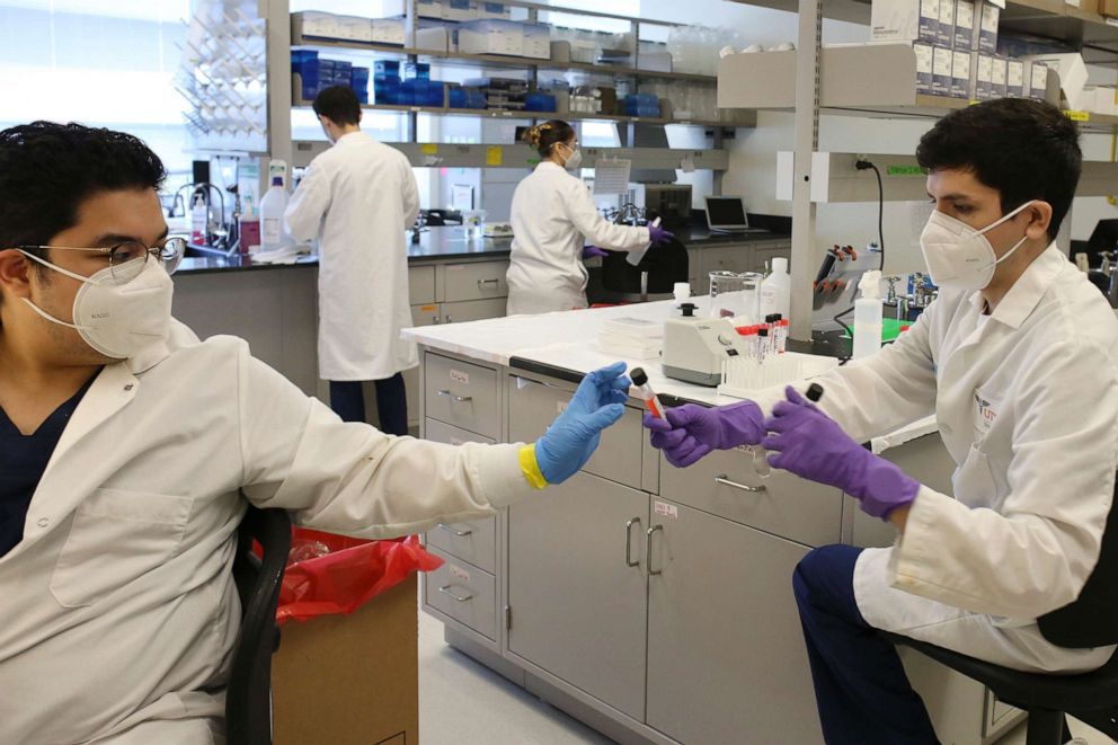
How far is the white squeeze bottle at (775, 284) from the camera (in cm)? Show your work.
Edge pixels: (784, 257), (782, 318)
Real size ≈ 16.4 cm
Size in the image = sqrt((784 - 782)^2 + (318 - 257)^2) = 61 px
Focal length ≈ 1030 px
Depth = focal length * real size / size in the image = 1030 * 16.4 / 61 = 276.9 cm
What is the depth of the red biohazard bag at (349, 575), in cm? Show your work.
Edge pixels: (289, 553), (442, 563)
Real size ≈ 26.0 cm
Size in the image = sqrt((442 - 289)^2 + (563 - 553)^2) = 153 px
Depth = focal length * real size / size in the image = 1030 * 26.0 / 153 = 175.0 cm
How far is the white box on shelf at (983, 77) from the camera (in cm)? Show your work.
Edge pixels: (984, 54), (982, 100)
Real size ≈ 12.2 cm
Size in the image = sqrt((984 - 982)^2 + (100 - 54)^2) = 46 px
Depth = focal length * real size / size in the image = 1030 * 12.2 / 46 = 273.2 cm
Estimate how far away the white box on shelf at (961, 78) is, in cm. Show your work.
Edge pixels: (963, 51), (959, 98)
Real size ≈ 11.7 cm
Size in the image = sqrt((963 - 959)^2 + (98 - 51)^2) = 47 px
Depth = focal length * real size / size in the image = 1030 * 11.7 / 47 = 256.4 cm
